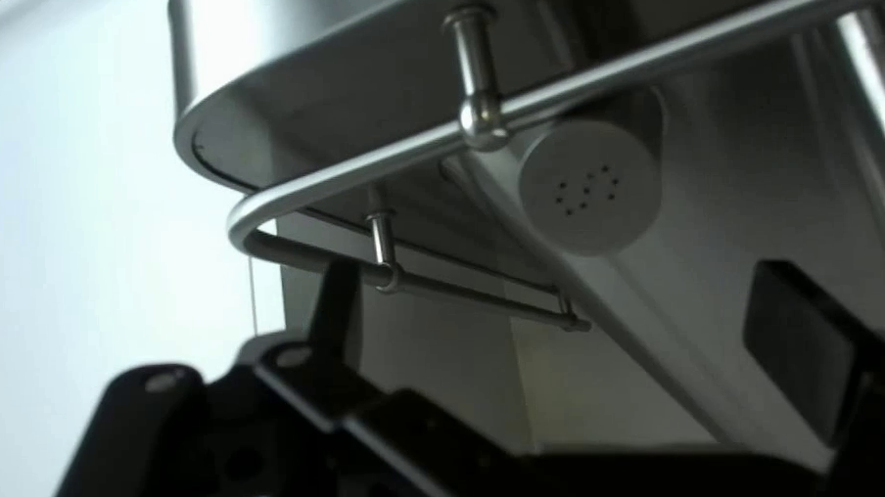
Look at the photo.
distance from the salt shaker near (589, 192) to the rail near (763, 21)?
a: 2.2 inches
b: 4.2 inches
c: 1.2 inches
a
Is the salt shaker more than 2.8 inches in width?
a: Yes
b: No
b
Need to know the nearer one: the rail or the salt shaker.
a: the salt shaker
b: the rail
b
